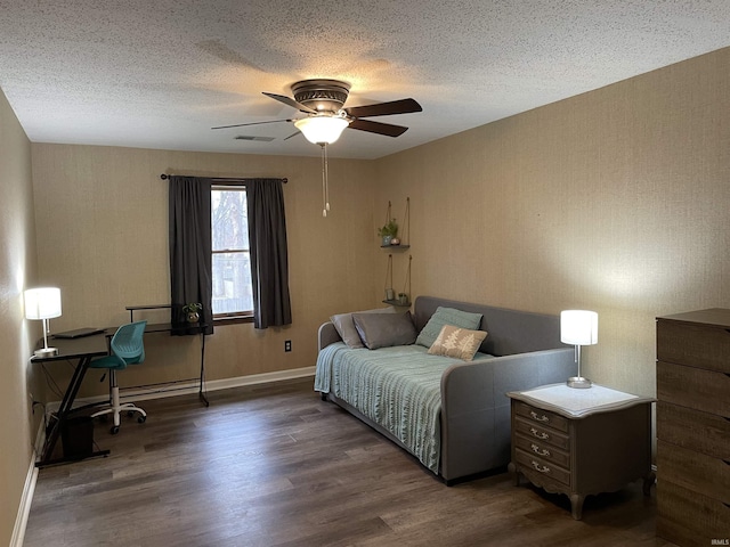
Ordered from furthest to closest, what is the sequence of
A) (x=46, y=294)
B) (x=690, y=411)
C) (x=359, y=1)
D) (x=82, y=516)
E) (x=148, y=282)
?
(x=148, y=282) → (x=46, y=294) → (x=82, y=516) → (x=690, y=411) → (x=359, y=1)

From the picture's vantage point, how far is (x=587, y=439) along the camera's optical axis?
296 cm

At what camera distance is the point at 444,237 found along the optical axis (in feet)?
17.2

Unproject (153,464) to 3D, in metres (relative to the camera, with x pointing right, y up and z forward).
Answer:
(-1.51, -1.37, 3.82)

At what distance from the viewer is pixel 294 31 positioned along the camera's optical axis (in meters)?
2.43

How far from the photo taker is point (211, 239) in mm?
5633

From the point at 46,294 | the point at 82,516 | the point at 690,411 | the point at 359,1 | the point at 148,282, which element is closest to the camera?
the point at 359,1

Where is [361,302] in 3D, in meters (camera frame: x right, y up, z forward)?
(-0.05, -0.35, 6.51)

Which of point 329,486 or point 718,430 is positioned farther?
point 329,486

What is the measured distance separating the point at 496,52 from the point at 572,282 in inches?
71.0

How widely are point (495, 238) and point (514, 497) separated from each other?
7.02ft

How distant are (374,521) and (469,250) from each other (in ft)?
8.68

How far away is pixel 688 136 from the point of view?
304 centimetres

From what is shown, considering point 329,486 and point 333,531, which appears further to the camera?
point 329,486

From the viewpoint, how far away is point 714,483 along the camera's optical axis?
8.16 feet

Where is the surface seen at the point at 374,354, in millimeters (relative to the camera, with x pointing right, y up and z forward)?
(86, -720, 4719)

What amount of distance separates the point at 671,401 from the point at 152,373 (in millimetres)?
4631

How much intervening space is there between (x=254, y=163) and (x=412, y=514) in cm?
408

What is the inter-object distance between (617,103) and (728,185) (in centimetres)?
91

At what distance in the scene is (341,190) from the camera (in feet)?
20.7

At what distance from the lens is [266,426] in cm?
454

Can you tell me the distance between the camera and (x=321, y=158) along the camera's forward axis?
20.4 feet

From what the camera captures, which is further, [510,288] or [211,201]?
[211,201]
